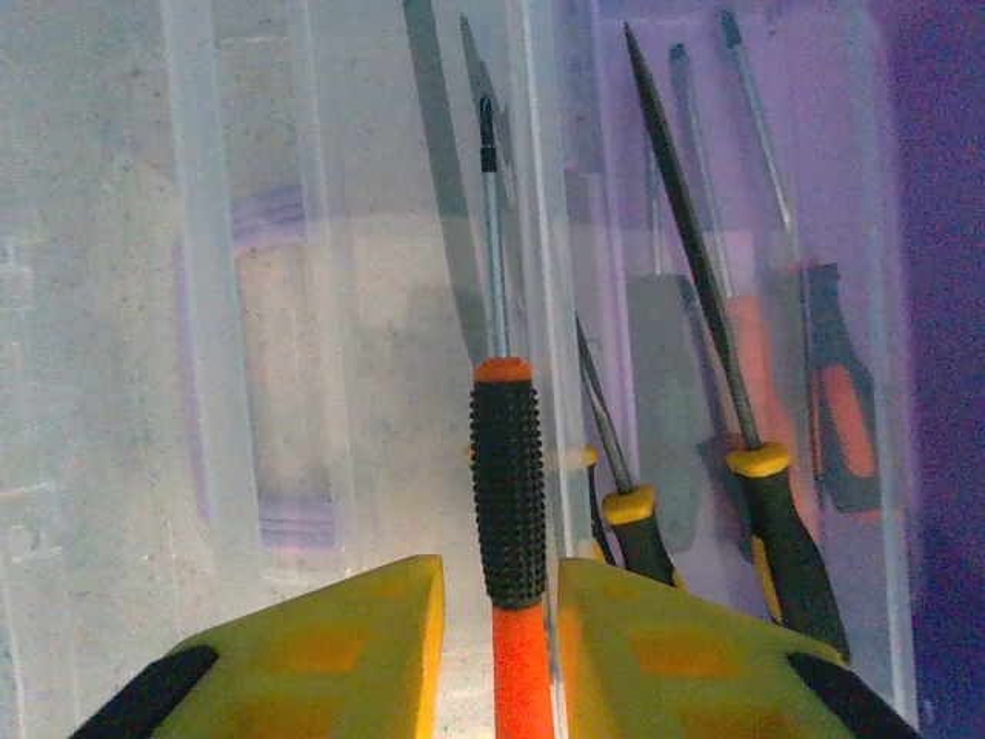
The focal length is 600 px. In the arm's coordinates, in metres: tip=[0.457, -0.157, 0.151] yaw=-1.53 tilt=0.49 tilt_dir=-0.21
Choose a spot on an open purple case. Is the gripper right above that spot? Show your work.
Open purple case: at (908, 387)
Spot straight below the gripper: (494, 572)
Error right in the image ≈ 0.186 m
Error up in the image ≈ 0.027 m
Image right, in the arm's axes = (cos(yaw), sin(yaw)) = (cos(-1.53), sin(-1.53)) = (0.041, -0.999)
Image up, in the arm's axes = (-sin(yaw), cos(yaw)) = (0.999, 0.041)
Move = error right × image right + error up × image up = 0.186 × (0.041, -0.999) + 0.027 × (0.999, 0.041) = (0.035, -0.185) m
Goal = tip + move = (0.457, -0.157) + (0.035, -0.185) = (0.492, -0.342) m
Distance to move = √(0.035² + (-0.185)²) = 0.188 m
Lined up (within 0.02 m)? 0.188 ≥ 0.02, so no
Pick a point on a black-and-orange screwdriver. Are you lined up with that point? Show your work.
Black-and-orange screwdriver: at (507, 493)
Spot straight below the gripper: (494, 572)
Error right in the image ≈ 0.003 m
Error up in the image ≈ 0.013 m
Image right, in the arm's axes = (cos(yaw), sin(yaw)) = (cos(-1.53), sin(-1.53)) = (0.041, -0.999)
Image up, in the arm's axes = (-sin(yaw), cos(yaw)) = (0.999, 0.041)
Move = error right × image right + error up × image up = 0.003 × (0.041, -0.999) + 0.013 × (0.999, 0.041) = (0.013, -0.002) m
Goal = tip + move = (0.457, -0.157) + (0.013, -0.002) = (0.470, -0.159) m
Distance to move = √(0.013² + (-0.002)²) = 0.013 m
Lined up (within 0.02 m)? 0.013 < 0.02, so yes
